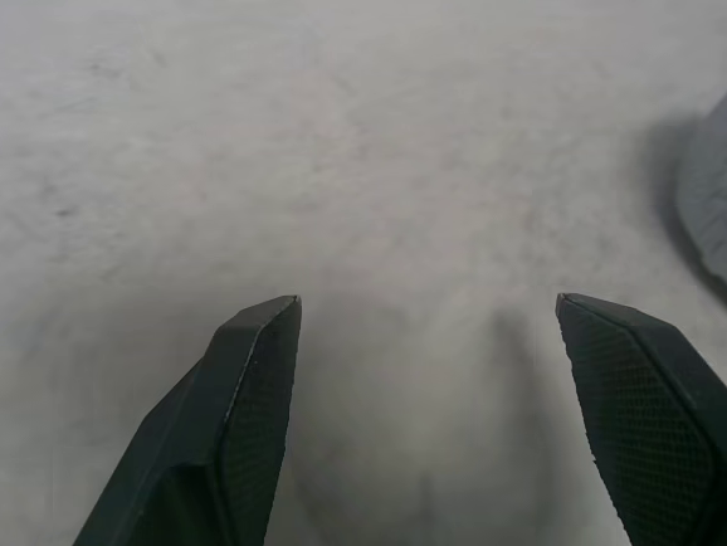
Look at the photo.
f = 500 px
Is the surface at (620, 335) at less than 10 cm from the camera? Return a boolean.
true
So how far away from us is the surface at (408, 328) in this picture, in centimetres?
It's about 10.2 cm away.
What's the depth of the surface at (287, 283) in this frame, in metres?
Maybe 0.105 m.
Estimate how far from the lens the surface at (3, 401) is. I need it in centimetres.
That's 8.9 cm.
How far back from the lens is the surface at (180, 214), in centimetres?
Looks like 11.4 cm.
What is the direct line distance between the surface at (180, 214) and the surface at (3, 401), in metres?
Around 0.050 m, point to point.
